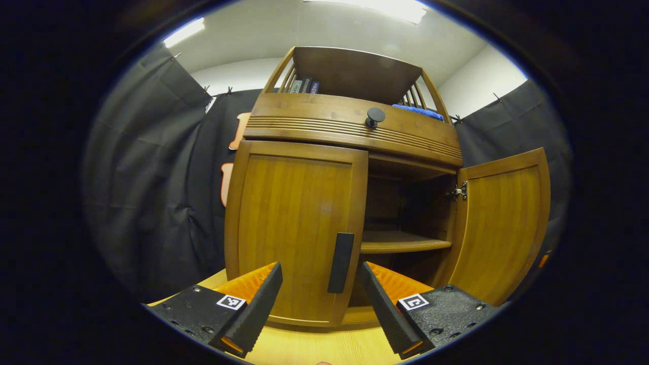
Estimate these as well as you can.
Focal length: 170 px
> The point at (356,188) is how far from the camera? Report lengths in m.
I'd estimate 0.301 metres.
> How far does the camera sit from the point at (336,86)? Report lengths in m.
0.695 metres, roughly.
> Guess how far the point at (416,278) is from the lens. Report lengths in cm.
It's 40.2 centimetres away.
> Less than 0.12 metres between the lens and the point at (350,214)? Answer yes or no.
no
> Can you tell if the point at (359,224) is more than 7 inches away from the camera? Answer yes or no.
yes
